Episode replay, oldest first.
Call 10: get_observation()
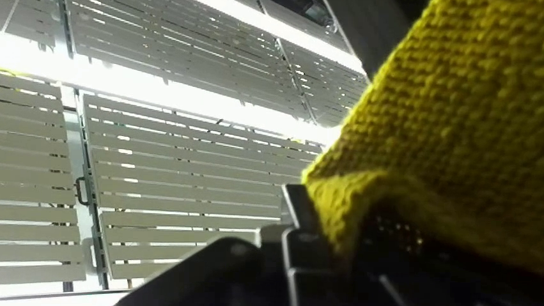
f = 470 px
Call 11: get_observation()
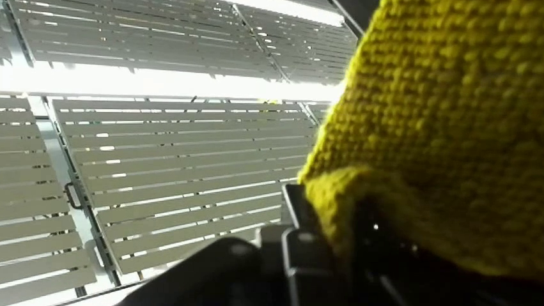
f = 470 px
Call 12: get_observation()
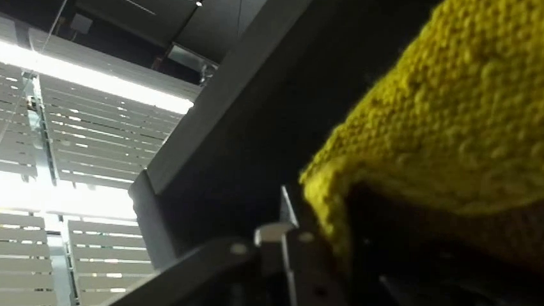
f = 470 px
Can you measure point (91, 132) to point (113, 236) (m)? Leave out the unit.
1.18

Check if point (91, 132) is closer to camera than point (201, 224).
No

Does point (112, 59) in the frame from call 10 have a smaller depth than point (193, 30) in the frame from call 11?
Yes

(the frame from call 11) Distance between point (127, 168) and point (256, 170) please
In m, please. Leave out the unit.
1.30

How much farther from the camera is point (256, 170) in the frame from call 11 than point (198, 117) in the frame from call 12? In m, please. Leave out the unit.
4.22

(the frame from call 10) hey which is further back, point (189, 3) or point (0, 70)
point (189, 3)

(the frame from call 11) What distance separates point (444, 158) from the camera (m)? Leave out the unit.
0.13

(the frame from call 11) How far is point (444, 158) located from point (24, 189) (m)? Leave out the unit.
3.34

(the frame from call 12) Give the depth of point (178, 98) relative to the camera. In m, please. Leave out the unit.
5.30

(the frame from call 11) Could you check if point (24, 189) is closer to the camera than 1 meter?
No

